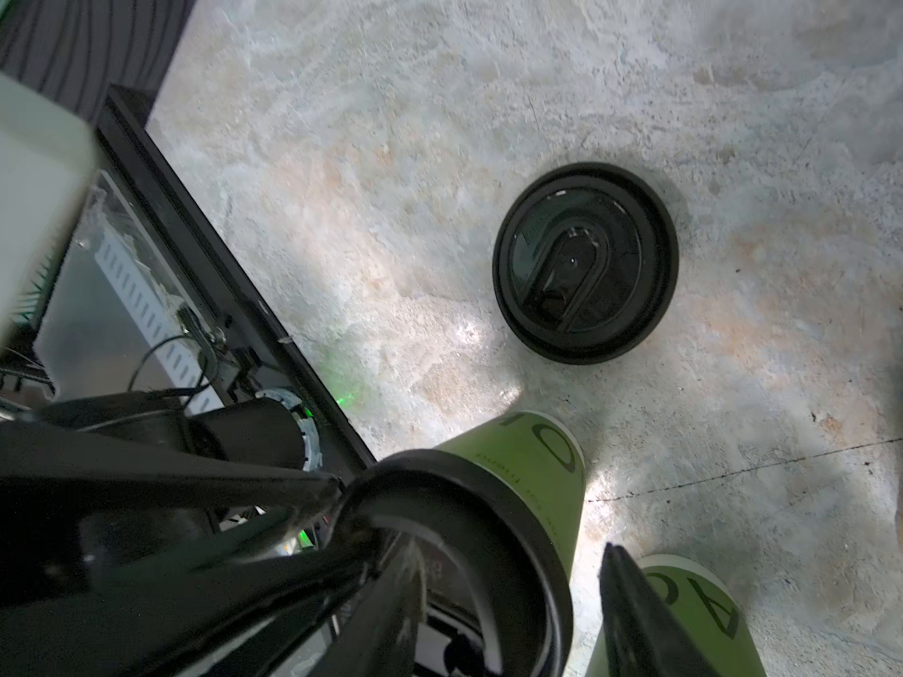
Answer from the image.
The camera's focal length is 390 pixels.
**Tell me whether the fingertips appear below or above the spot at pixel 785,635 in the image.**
above

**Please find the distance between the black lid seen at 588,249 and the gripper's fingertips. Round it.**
about 5 inches

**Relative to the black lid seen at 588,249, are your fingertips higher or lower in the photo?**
lower

